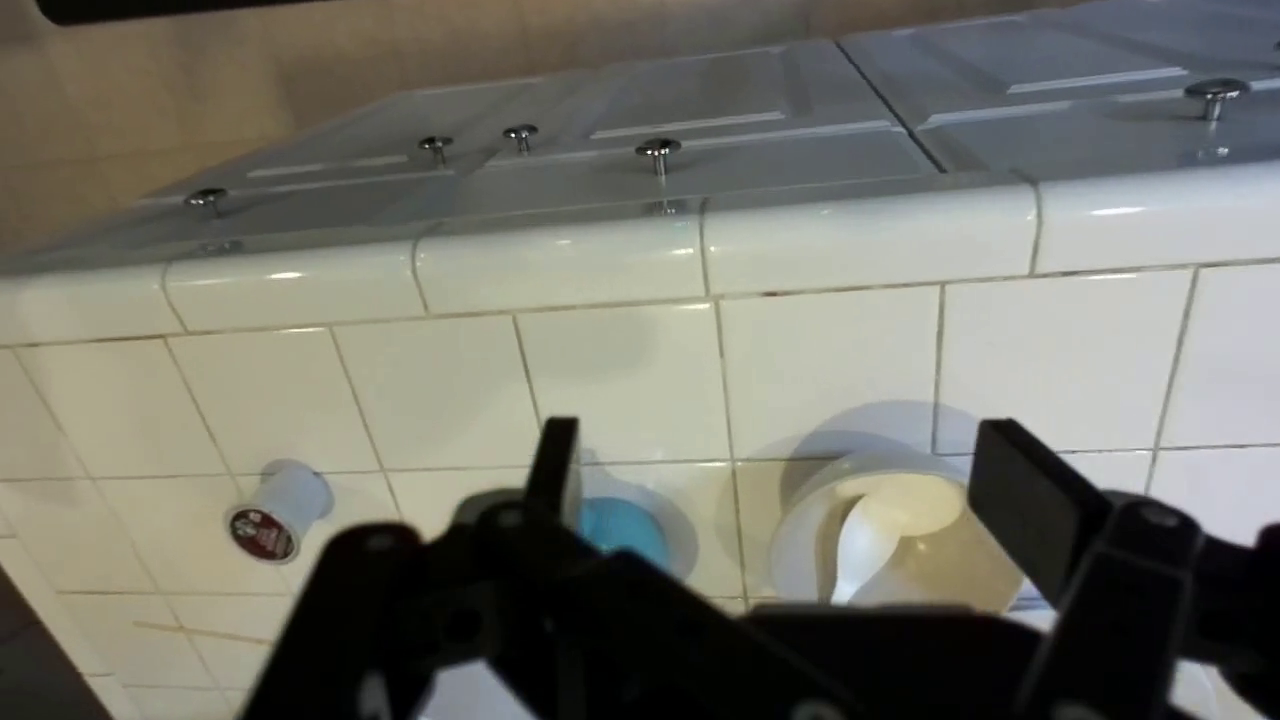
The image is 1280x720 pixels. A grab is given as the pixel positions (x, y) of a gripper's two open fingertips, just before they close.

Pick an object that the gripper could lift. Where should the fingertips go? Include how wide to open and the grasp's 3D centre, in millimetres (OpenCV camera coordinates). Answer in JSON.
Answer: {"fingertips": [[241, 469], [335, 533]], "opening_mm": 70, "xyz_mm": [-227, 90, 471]}

